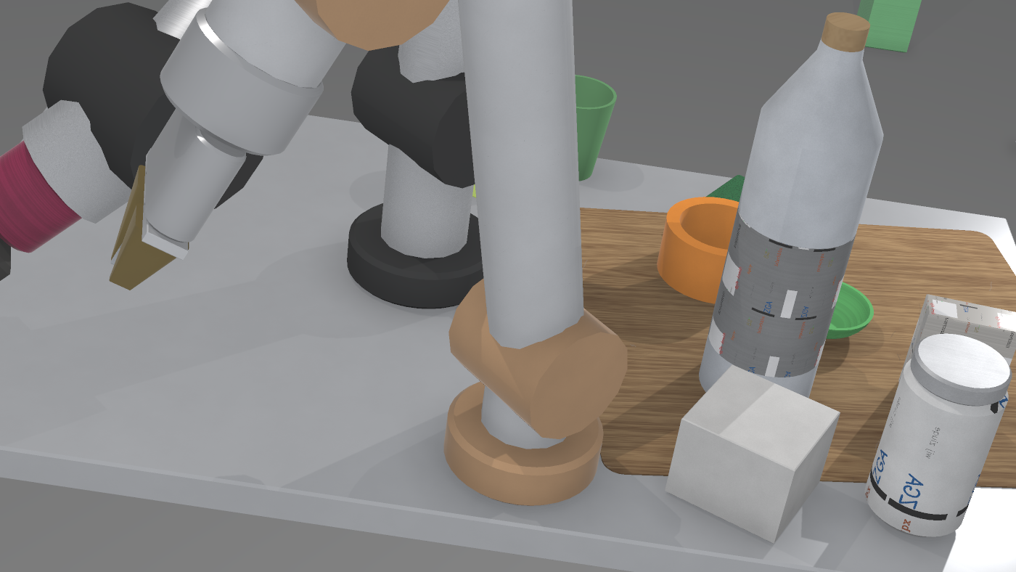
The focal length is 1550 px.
**Of the jar at (937, 435) and the spot at pixel (263, 30), is the latter farther from the camera? Yes or no?**
No.

**how far apart the jar at (937, 435) and the bottle at (797, 215)
In centimetres, please. A rough figure will do. Reply in plain English.**
The vector from the jar at (937, 435) to the bottle at (797, 215) has a length of 18 centimeters.

**depth from camera for the bottle at (797, 215)
In centimetres, please. A rough figure will do. Reply in plain English.**
The distance from the camera to the bottle at (797, 215) is 109 centimeters.

**Could you estimate how far the box at (751, 452) is from the camera? In centimetres, please. A rough figure will do. Reply in plain English.**
From where the picture was taken, the box at (751, 452) is about 105 centimeters away.

**Less than 200 centimeters from the camera: is that where the spot at pixel (792, 298) is? Yes or no?**
Yes.

**Is the spot at pixel (578, 59) nearer to the camera than the spot at pixel (387, 269), or the other way round? Reply in plain English.**
In the comparison between the spot at pixel (387, 269) and the spot at pixel (578, 59), the closer to the camera is the spot at pixel (387, 269).

**Not the pixel distance, the real one: how far is the spot at pixel (782, 484) from the box at (751, 452)? In centimetres, please. A rough figure will do. Reply in plain English.**
The box at (751, 452) lies at a distance from the spot at pixel (782, 484) of about 3 centimeters.

**i need the depth for the spot at pixel (782, 484)
In centimetres, please. A rough figure will do. Reply in plain English.**
The spot at pixel (782, 484) lies at roughly 105 centimeters from the camera.

